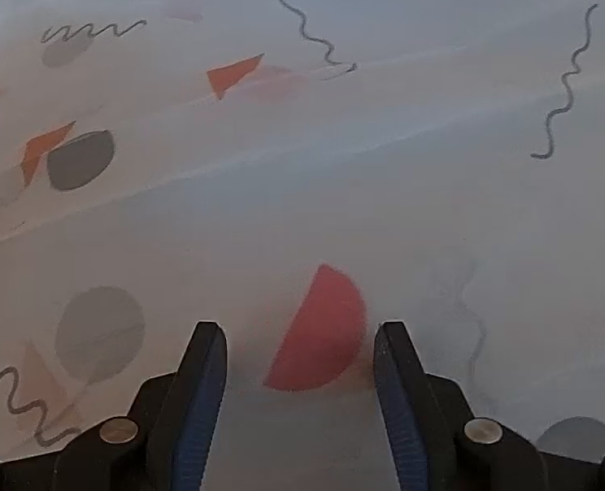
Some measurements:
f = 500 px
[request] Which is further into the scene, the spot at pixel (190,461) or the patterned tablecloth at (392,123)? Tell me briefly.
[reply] I think the patterned tablecloth at (392,123).
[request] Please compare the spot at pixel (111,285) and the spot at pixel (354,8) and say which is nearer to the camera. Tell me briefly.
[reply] The spot at pixel (111,285) is closest.
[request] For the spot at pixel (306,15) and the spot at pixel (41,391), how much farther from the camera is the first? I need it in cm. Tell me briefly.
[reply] It's 7.2 centimeters farther away.
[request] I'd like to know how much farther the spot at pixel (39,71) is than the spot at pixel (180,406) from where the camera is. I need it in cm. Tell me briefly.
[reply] by 13.3 centimeters
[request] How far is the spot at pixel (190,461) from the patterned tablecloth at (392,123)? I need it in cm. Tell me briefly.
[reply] approx 12.9 centimeters
